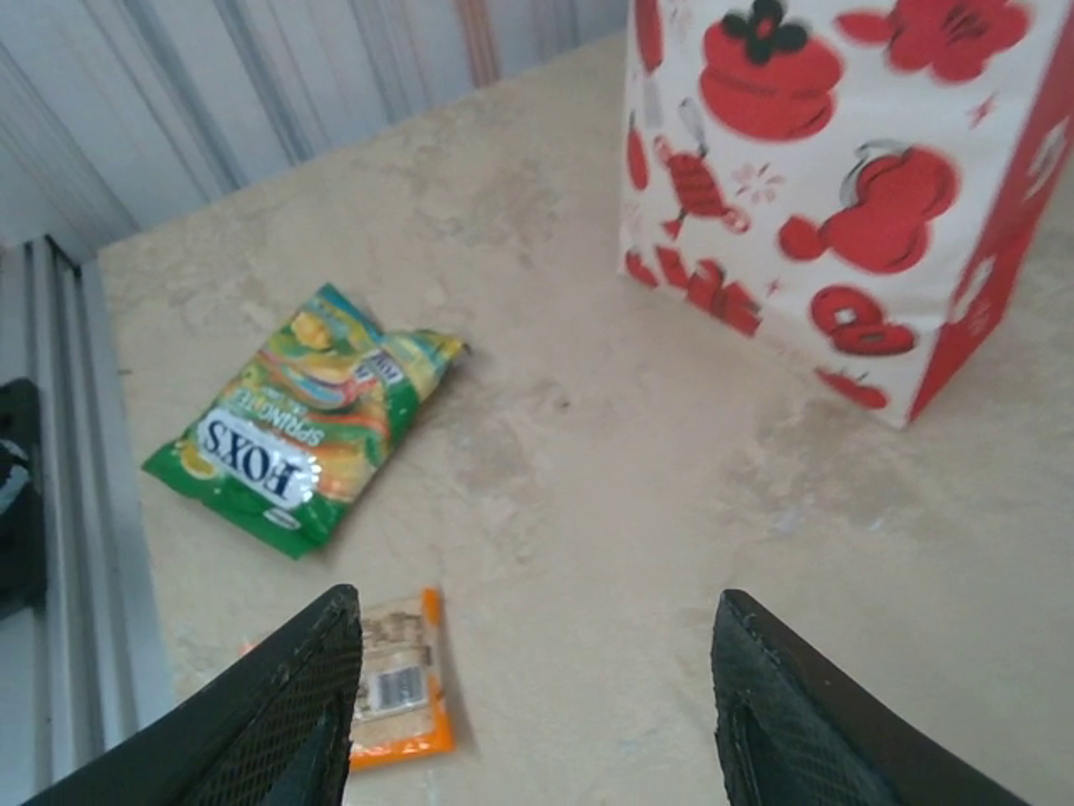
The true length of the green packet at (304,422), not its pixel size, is 15.8 centimeters.
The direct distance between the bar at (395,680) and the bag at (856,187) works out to 28.7 centimeters.
